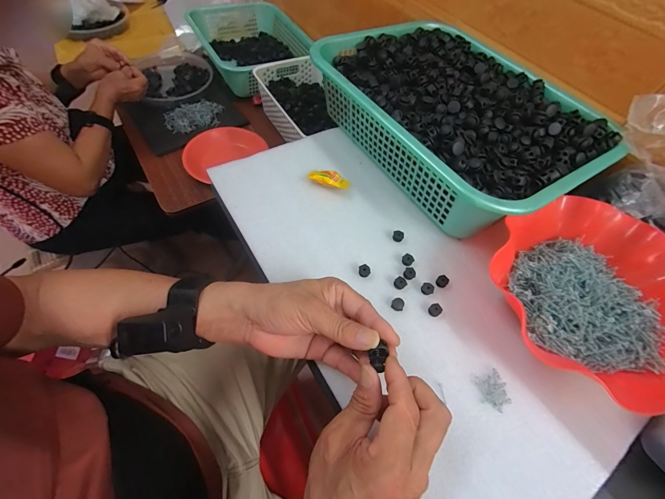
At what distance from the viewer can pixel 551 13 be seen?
424 mm

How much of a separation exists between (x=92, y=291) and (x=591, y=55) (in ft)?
2.214

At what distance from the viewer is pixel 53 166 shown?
0.566m

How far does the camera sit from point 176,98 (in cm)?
79.6

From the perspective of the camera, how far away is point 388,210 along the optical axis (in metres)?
0.410

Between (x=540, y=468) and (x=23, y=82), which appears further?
(x=23, y=82)

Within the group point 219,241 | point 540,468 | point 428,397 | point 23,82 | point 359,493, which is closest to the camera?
point 359,493

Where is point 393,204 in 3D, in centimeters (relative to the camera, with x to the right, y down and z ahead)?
(8.4, -6.2, 41.6)

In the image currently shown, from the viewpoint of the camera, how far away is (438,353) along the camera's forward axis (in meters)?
0.316

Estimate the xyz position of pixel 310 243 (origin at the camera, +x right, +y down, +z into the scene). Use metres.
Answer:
(-0.027, -0.008, 0.377)

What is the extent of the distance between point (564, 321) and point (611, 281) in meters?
0.089

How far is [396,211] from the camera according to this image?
16.17 inches

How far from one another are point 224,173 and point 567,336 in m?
0.455

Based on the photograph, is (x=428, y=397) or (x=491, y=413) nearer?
(x=428, y=397)

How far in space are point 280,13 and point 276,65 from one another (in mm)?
361

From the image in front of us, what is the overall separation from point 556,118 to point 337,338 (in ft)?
1.370

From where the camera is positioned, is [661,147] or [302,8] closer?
[661,147]

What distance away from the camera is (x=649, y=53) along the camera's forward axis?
0.360 m

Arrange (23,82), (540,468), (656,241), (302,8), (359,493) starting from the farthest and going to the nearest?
(302,8)
(23,82)
(656,241)
(540,468)
(359,493)

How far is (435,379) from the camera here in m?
0.300

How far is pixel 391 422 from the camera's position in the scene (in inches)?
7.83

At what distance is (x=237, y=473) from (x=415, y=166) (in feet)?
1.479

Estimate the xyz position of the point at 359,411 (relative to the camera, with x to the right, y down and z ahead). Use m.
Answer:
(0.020, 0.121, 0.224)
